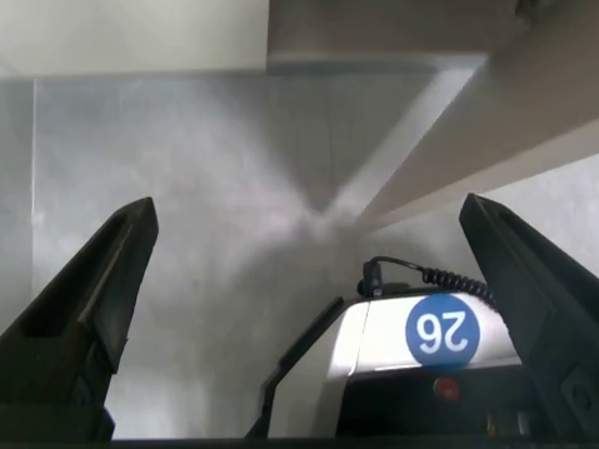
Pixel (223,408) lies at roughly 71.1 cm from the camera.
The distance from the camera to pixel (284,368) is 52.4 cm.
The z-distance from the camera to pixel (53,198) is 72.1 cm.
